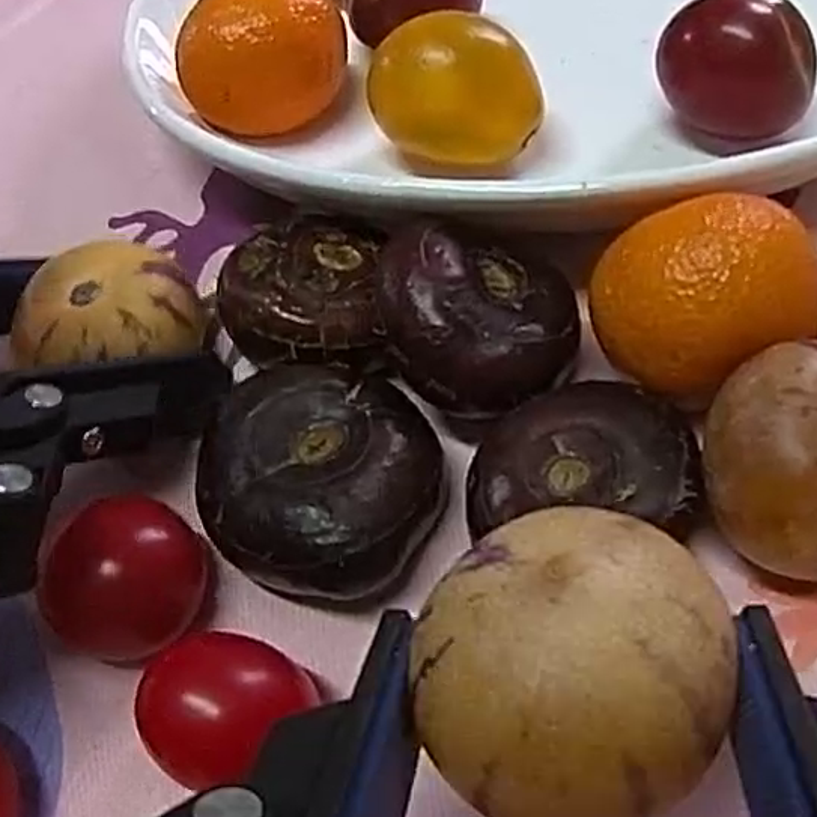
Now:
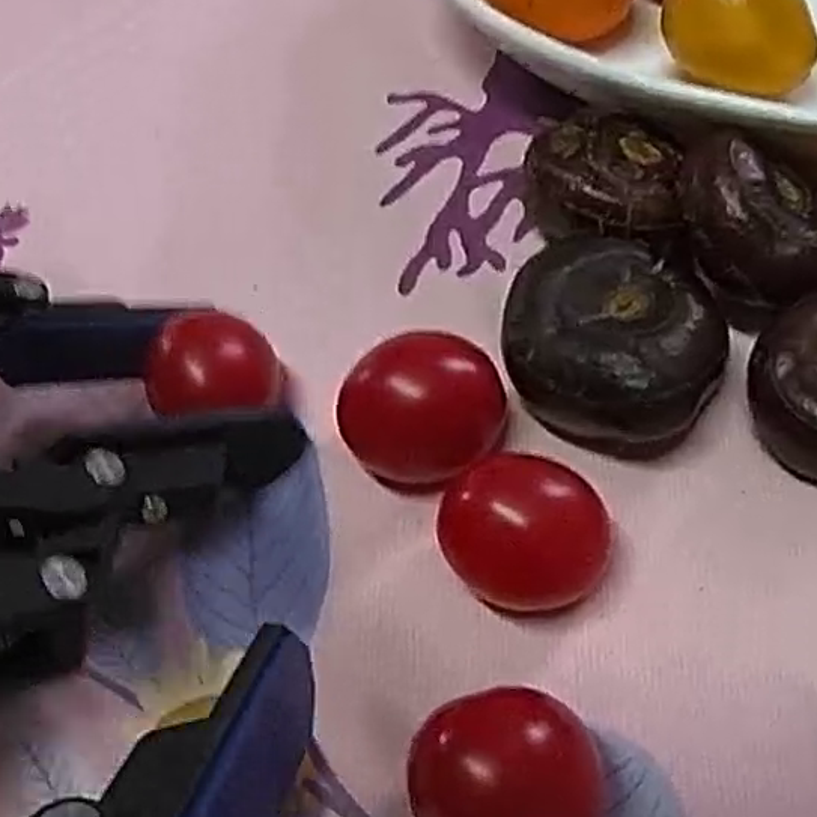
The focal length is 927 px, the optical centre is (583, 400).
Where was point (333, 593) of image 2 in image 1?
[67, 792]
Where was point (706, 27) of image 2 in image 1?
[405, 99]
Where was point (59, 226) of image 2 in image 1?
out of view
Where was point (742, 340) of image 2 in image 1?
[462, 457]
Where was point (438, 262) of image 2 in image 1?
hidden
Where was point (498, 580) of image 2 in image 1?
[203, 777]
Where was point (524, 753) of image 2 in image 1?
out of view
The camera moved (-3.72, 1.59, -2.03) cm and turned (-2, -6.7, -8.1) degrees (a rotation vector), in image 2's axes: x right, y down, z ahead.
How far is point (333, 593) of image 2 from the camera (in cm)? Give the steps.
Match in image 1: (67, 792)
Lens distortion: too large to triangulate
Estimated depth ≈ 17.2 cm
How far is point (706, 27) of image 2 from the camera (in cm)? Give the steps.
Match in image 1: (405, 99)
Lens distortion: too large to triangulate
Estimated depth ≈ 22.2 cm
